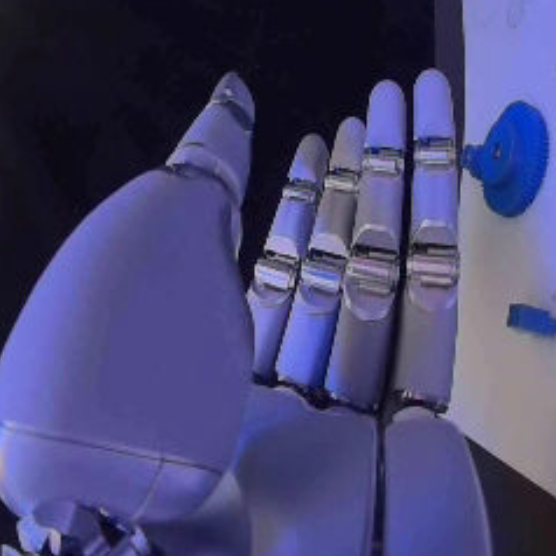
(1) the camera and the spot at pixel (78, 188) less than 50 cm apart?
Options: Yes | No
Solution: No
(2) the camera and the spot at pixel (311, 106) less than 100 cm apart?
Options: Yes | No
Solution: Yes
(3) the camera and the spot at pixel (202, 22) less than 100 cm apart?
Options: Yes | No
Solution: Yes
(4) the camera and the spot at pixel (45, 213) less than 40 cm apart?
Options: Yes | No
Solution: No
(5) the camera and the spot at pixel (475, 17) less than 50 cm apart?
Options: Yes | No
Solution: Yes
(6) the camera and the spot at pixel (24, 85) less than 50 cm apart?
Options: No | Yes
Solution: No
